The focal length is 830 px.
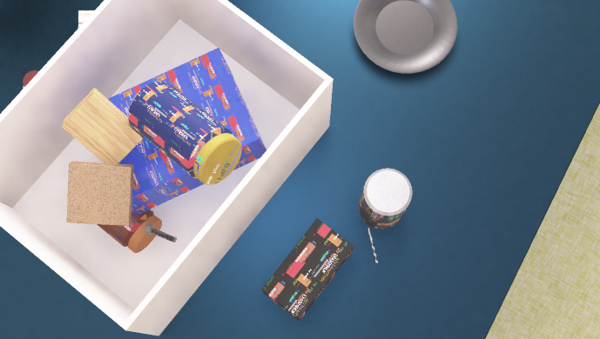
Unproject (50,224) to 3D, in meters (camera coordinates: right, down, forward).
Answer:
(-0.370, 0.082, 1.237)

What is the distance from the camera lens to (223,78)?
45.15 inches

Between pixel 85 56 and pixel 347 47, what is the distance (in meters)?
0.405

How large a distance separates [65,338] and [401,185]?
0.531 meters

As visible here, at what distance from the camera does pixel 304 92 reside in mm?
1173

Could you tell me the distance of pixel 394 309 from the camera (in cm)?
120.6

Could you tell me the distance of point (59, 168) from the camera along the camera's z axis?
1256mm

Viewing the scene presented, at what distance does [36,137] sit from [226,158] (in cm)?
30.4

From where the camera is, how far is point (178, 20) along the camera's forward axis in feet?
4.291

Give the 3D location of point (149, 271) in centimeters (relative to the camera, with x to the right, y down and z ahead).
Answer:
(-22.0, 15.0, 121.9)

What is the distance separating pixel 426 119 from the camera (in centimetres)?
127.0

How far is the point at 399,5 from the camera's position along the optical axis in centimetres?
130.8

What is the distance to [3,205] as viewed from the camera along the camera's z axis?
1181 millimetres

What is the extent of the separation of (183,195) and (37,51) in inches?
12.93

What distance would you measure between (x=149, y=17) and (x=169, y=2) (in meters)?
0.044

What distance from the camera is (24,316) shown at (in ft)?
3.970

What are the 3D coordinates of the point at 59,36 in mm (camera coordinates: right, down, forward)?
(-377, -208, 1307)

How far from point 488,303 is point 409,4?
0.479 meters
